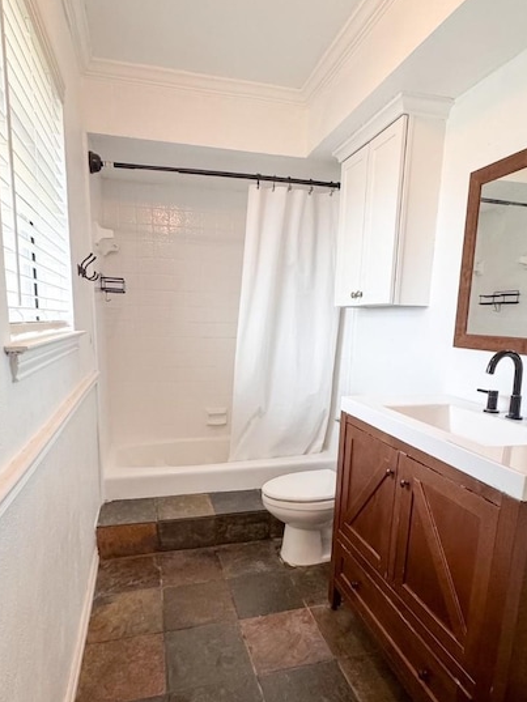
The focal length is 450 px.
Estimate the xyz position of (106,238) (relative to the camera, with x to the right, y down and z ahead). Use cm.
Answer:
(-93, -64, 276)

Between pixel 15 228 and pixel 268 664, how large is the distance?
1.59 meters

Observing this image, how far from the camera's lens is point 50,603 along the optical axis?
112 centimetres

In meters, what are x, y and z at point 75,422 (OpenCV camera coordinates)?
(-0.70, 0.28, 1.65)

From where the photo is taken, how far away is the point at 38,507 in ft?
3.45

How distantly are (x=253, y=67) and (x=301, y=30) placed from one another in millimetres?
341

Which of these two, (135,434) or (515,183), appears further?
(135,434)

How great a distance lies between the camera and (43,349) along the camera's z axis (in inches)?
45.5

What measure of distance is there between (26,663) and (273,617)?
1109 millimetres

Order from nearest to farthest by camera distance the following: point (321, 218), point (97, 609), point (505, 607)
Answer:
1. point (505, 607)
2. point (97, 609)
3. point (321, 218)

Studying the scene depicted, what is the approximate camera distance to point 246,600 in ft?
6.01

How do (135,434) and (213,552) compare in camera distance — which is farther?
(135,434)

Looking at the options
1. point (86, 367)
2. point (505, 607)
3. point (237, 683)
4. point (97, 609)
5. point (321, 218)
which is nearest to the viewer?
point (505, 607)

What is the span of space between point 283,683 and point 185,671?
35 centimetres

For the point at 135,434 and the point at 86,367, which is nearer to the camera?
the point at 86,367

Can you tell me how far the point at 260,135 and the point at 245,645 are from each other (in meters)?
2.46

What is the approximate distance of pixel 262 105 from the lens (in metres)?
2.55

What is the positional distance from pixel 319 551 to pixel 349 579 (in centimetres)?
49

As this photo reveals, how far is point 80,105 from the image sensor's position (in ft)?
7.39

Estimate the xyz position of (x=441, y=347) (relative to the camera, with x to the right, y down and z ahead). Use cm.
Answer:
(78, 0, 197)

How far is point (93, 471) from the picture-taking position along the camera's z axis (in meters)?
2.13

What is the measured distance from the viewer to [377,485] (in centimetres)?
149

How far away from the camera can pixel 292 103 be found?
2584mm
